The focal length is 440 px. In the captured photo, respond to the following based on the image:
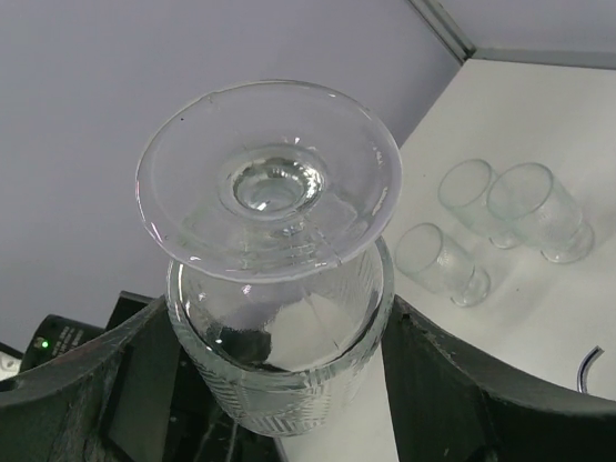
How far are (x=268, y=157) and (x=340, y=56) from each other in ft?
2.41

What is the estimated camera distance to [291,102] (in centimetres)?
11.1

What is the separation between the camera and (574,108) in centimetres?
57.5

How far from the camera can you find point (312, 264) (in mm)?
93

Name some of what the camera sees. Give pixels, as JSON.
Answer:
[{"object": "wine glass", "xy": [273, 307]}]

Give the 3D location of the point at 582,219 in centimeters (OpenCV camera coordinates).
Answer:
(28.5, -1.2, 45.6)

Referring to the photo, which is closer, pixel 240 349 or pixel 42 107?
pixel 240 349

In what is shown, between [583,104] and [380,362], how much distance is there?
431 mm

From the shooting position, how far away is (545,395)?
66 millimetres

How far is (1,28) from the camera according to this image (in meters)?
0.60

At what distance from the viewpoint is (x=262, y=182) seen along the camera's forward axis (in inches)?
4.08

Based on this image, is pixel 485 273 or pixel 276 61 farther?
pixel 276 61

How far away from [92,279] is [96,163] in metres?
0.22

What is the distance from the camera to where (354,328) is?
0.397 ft

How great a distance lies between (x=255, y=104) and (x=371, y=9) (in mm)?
750

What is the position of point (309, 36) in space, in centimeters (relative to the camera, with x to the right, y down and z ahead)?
(0.1, -33.0, 74.5)

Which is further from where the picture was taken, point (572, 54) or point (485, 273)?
point (572, 54)

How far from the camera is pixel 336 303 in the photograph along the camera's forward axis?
122 millimetres
